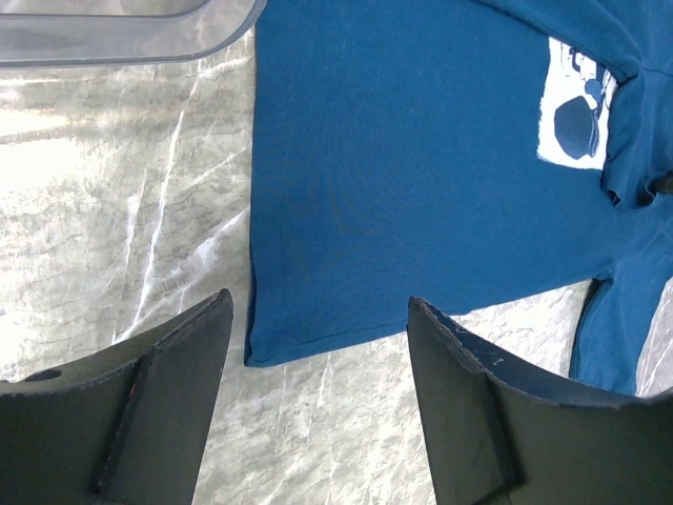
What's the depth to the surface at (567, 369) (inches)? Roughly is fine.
18 inches
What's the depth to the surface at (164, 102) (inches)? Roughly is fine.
8 inches
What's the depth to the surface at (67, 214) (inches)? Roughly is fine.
8 inches
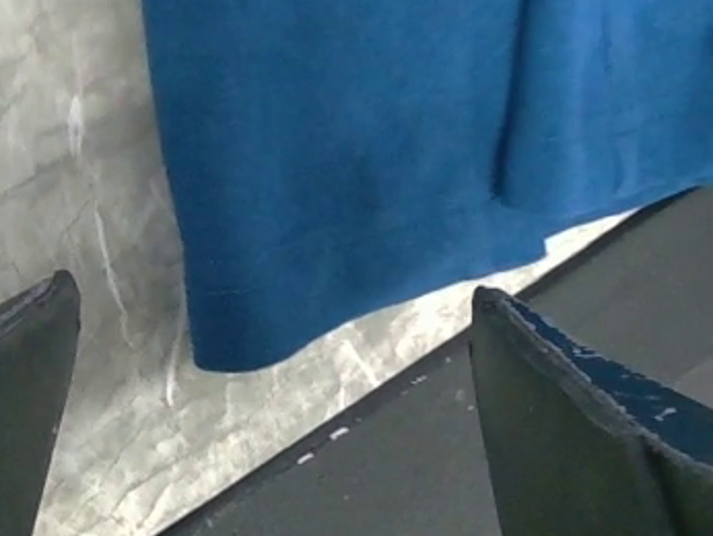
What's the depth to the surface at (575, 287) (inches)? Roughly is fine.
10 inches
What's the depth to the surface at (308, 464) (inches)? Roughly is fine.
8 inches
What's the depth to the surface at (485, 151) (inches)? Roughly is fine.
8 inches
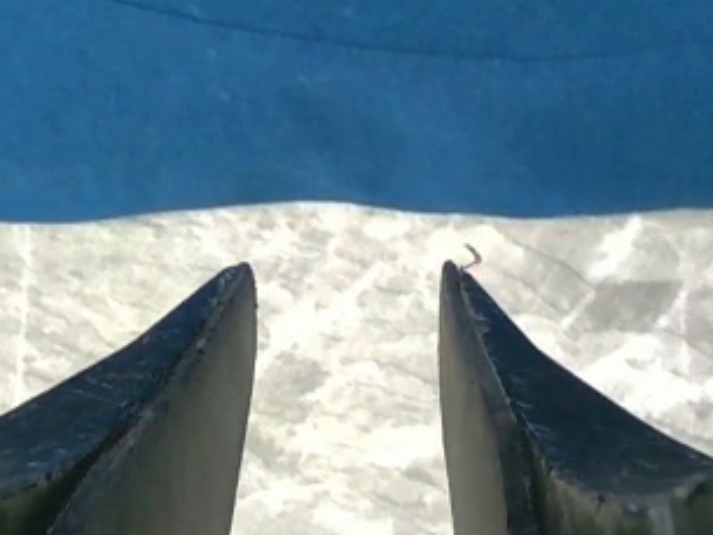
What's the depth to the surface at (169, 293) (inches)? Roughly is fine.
11 inches
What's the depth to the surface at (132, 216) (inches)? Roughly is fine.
10 inches
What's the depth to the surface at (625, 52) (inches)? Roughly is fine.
8 inches
